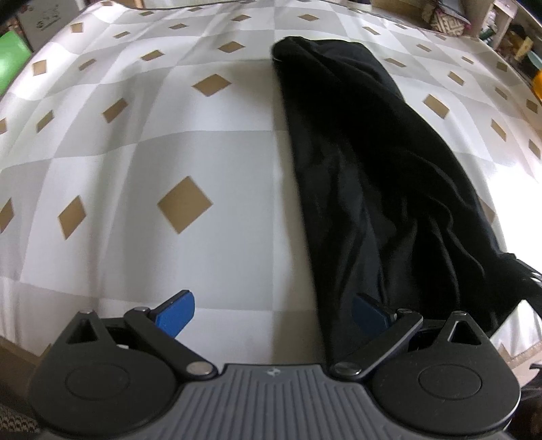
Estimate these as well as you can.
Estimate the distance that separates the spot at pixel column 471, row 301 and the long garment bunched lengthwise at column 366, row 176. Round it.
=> 0.17 metres
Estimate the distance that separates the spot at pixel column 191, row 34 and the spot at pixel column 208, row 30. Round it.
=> 0.04 metres
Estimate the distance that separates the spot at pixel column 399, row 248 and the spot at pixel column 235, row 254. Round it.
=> 0.15 metres
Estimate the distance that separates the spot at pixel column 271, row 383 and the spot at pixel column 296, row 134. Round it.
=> 0.25 metres
